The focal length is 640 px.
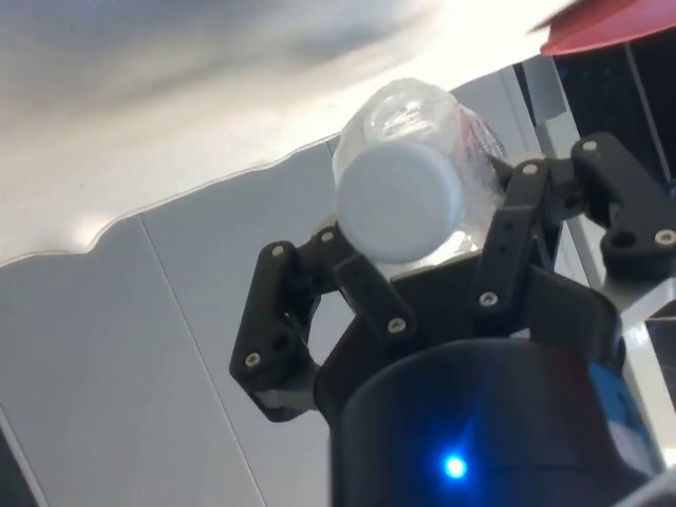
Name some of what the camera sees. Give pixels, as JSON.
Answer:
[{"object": "white cap", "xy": [400, 201]}]

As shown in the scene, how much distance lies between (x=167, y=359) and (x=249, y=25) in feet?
3.560

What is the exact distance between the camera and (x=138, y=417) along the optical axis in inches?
46.31

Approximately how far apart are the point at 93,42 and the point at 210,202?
1048 millimetres

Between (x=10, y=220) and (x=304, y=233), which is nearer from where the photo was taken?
(x=10, y=220)

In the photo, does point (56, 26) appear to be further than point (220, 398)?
No

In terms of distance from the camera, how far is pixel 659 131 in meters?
2.091

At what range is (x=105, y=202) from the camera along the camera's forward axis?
45.0 centimetres

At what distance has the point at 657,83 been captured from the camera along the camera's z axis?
206.5cm

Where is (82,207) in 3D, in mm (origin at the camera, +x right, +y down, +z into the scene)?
(-170, -38, 428)

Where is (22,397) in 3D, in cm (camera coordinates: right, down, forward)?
(-55.8, 23.2, 114.0)

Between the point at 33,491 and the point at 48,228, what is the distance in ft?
2.811

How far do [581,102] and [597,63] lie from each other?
0.129 meters

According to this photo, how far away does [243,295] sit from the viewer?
3.904 feet

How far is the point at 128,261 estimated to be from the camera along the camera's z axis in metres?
1.153

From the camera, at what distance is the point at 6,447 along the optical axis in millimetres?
1124

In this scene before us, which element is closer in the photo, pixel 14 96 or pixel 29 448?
pixel 14 96

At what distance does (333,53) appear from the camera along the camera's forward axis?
23.5cm
